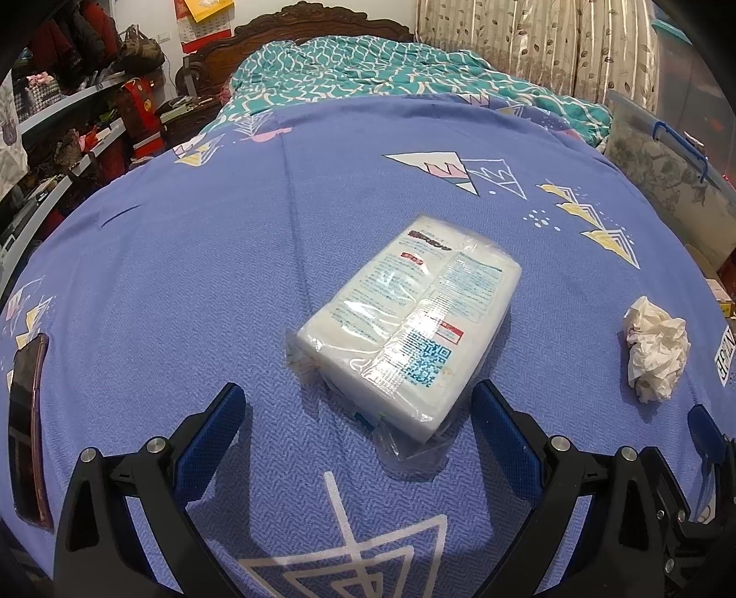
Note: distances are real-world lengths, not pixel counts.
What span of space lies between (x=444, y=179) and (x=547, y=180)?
0.484 feet

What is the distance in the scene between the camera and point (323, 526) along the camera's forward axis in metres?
0.09

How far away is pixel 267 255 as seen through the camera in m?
0.17

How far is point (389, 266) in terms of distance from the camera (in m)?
0.12

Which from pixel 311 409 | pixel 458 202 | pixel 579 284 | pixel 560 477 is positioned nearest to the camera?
pixel 560 477

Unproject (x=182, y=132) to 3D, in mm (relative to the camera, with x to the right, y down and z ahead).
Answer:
(-1107, -1097, 1238)

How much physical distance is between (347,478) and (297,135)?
1.289 ft

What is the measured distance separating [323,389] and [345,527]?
6.2cm

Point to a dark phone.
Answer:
[28, 428]

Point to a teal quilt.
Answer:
(391,78)

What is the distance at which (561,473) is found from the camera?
0.164ft

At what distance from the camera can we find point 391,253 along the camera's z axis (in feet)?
0.40

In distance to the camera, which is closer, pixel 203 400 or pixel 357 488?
pixel 357 488

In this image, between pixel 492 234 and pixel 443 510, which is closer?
pixel 443 510

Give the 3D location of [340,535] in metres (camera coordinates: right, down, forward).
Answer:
(-0.008, 0.089, 0.084)

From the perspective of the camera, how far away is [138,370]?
0.12m

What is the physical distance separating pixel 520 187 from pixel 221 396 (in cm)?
30.3

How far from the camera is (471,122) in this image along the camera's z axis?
1.244 feet

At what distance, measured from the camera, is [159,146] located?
48.73 inches
